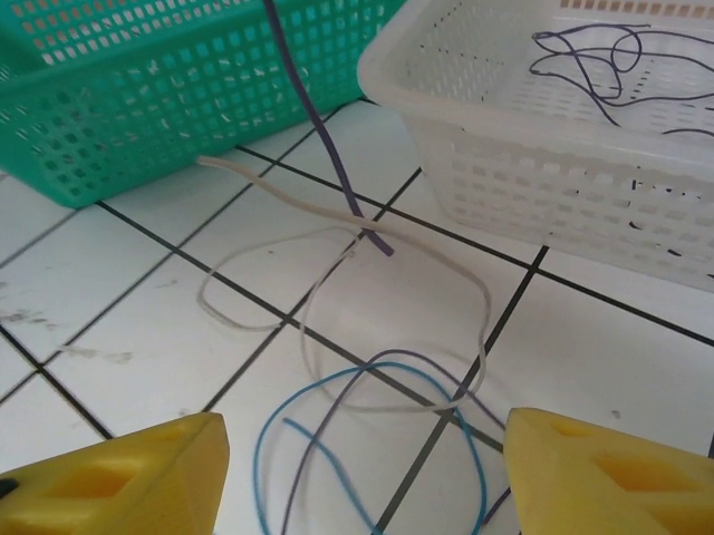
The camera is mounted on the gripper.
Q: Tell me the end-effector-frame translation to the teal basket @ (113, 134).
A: Left by 160 mm, then up by 26 mm, then forward by 224 mm
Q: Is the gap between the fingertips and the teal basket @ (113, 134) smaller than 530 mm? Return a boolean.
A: True
